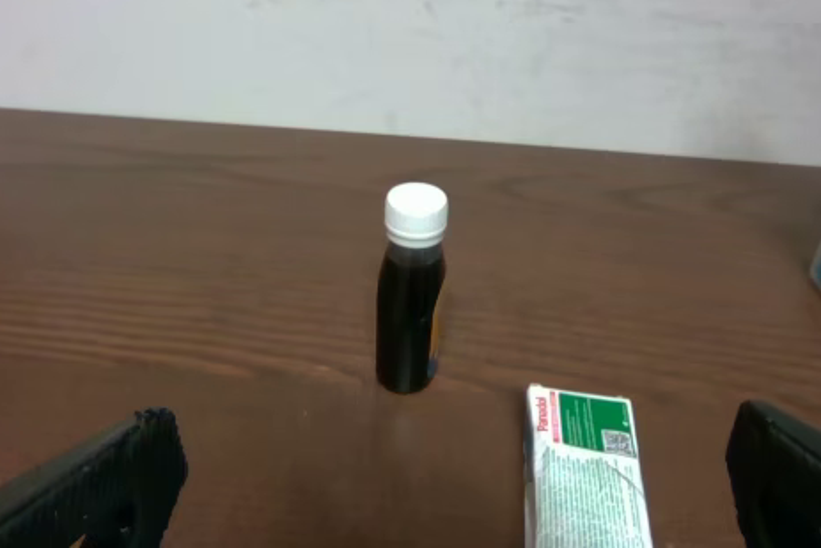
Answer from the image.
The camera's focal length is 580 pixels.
1. I'm trying to aim at the green-and-white box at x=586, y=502 — tell me the sideways and up/down shift. Give it in centimeters.
right 5.9 / down 12.9
2. What's the lateral misalignment of the small dark bottle relative to the jaws? Give it in centimeters.
left 1.4
3. If the gripper moves 30 cm in the direction it points, is it still short of the small dark bottle, or not?
Nope.
